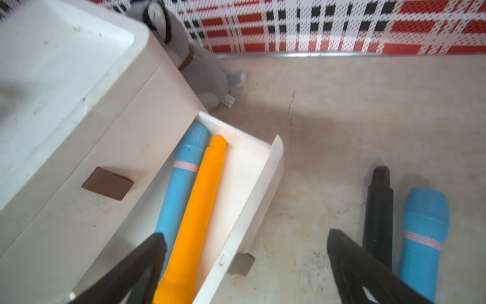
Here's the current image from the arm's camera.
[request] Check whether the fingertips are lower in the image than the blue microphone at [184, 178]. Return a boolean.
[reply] True.
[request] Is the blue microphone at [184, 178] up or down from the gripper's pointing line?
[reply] In the gripper's own frame, pointing straight at the blue microphone at [184, 178] requires the gripper to move down.
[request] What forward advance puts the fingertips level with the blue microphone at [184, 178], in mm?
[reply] That'd be 140 mm.
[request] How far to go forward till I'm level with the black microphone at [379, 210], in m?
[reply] Roughly 0.125 m ahead of the tips.
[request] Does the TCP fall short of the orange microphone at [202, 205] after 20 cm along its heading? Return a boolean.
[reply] false
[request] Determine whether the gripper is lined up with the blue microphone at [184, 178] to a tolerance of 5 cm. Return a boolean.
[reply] false
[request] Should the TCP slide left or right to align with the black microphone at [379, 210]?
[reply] Hmm, right.
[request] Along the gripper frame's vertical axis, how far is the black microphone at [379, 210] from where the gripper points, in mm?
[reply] For the arm to point straight at the black microphone at [379, 210], its up/down shift in gripper coordinates is 98 mm down.
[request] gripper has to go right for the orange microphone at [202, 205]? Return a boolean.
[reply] false
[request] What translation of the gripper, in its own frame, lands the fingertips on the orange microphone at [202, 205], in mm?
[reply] It's 58 mm left, 76 mm down and 110 mm forward in the gripper's frame.
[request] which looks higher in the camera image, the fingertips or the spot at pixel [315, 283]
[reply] In the camera image, the fingertips appear higher than the spot at pixel [315, 283].
